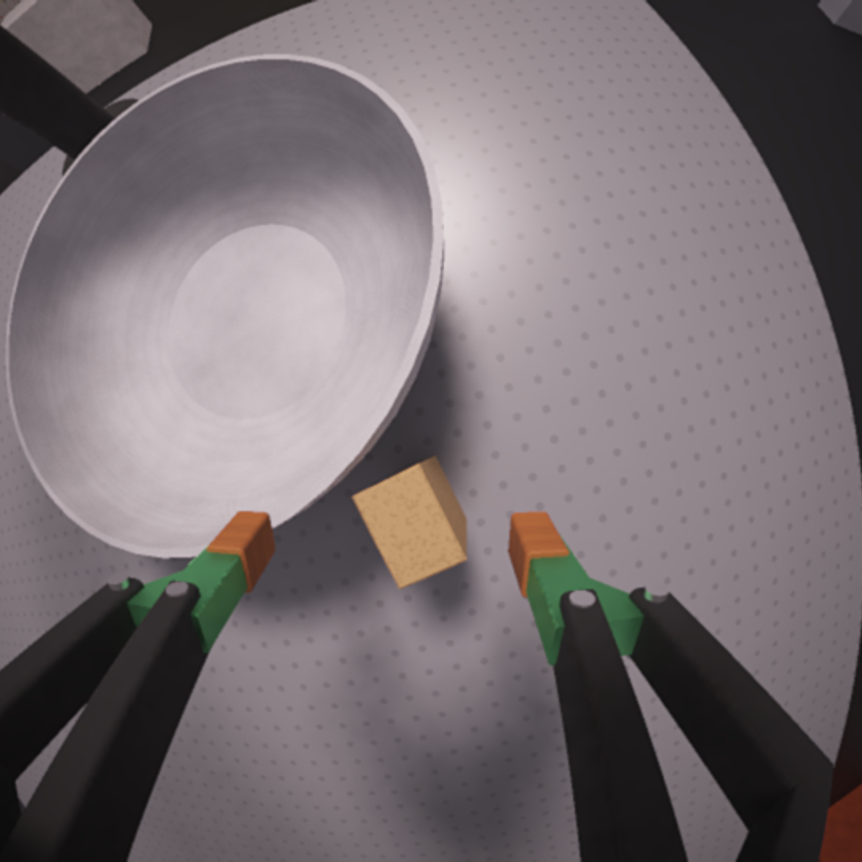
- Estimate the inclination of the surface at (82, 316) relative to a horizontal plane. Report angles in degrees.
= 60
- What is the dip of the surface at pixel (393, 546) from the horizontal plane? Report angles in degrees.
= 0
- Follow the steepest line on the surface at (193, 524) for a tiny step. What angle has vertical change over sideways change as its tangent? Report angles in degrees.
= 73
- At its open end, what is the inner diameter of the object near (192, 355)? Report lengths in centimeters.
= 21.1
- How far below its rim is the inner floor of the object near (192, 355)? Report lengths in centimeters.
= 8.2
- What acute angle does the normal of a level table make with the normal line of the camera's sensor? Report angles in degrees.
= 5
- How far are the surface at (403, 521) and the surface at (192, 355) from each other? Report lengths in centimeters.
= 16.5
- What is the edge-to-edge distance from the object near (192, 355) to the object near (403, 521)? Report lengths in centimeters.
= 0.6
